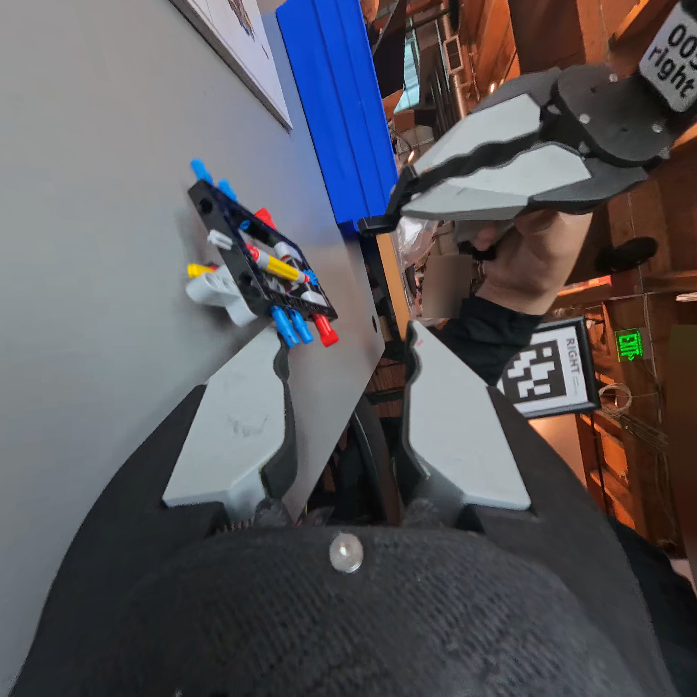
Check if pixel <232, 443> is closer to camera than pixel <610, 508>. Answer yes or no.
yes
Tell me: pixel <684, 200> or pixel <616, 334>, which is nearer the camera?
pixel <684, 200>
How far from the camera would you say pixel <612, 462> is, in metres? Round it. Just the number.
4.5
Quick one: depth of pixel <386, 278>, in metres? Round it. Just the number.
0.6
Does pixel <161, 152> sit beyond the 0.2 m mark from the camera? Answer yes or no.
no
